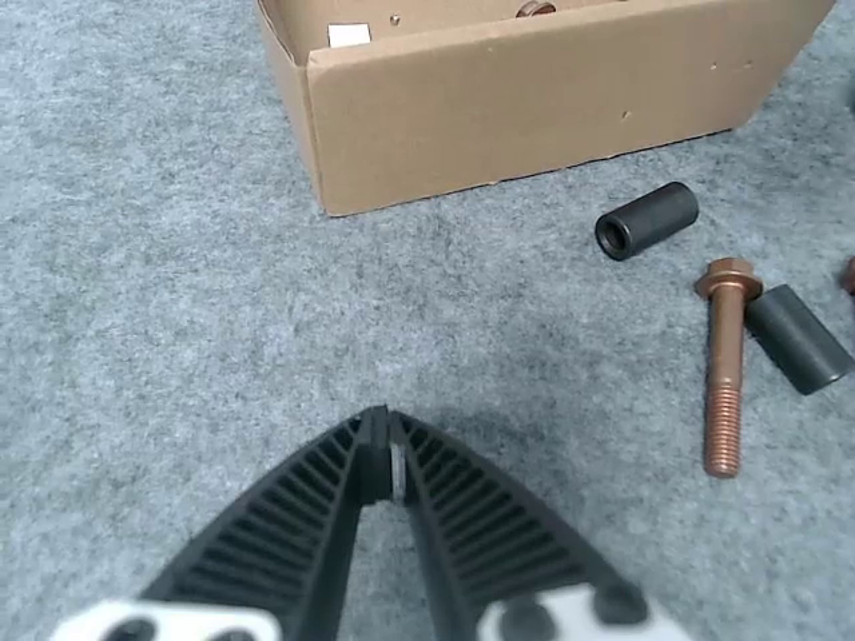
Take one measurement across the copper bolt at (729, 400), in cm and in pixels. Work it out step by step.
True size ≈ 6.9 cm
Edges: (729, 258), (729, 477)
Apparent size = 477 − 258 = 219 px
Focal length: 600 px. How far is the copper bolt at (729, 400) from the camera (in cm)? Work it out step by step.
Distance = focal length × true size ÷ apparent size = 600 × 6.9 ÷ 219 = 18.9 cm
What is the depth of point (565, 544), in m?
0.087
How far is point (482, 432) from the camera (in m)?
0.184
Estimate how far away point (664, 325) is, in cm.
20.5
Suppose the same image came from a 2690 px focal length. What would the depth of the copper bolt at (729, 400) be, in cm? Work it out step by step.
Distance = focal length × true size ÷ apparent size = 2690 × 6.9 ÷ 219 = 84.8 cm
